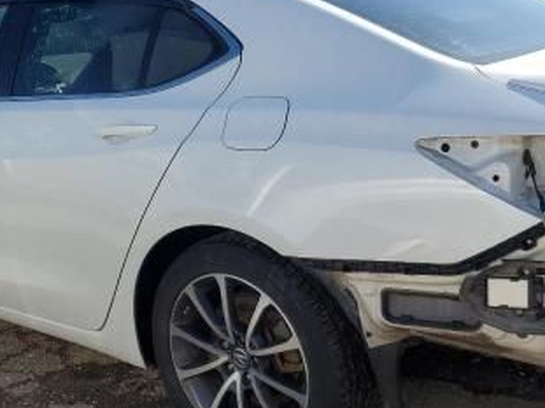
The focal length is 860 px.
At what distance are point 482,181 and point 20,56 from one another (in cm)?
191

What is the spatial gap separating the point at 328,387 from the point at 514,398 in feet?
3.17

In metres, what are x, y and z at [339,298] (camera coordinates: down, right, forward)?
(0.27, 0.19, 2.44)

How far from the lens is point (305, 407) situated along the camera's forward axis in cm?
255

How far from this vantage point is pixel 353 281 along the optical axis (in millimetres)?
2380

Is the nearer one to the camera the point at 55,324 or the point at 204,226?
the point at 204,226

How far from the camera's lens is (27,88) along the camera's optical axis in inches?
126

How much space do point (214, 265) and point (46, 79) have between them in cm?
107

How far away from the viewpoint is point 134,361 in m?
3.01

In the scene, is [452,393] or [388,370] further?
[452,393]

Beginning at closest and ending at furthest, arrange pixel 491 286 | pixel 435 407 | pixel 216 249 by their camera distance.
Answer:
1. pixel 491 286
2. pixel 216 249
3. pixel 435 407

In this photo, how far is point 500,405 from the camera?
308 cm

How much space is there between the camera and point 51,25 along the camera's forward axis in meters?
3.22

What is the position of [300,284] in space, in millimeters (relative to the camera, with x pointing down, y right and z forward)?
(231, 80, 2465)

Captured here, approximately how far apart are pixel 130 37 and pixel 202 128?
22.1 inches

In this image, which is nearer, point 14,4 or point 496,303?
point 496,303

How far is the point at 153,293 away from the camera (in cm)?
293

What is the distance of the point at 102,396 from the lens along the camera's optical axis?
3.35 m

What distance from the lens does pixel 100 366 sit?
3.60 metres

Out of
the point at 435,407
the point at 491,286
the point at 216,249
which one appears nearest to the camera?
the point at 491,286

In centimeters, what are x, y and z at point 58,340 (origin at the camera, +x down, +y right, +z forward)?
(63, -98, 390)

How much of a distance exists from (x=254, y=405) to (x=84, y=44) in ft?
4.62

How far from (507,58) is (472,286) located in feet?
2.28
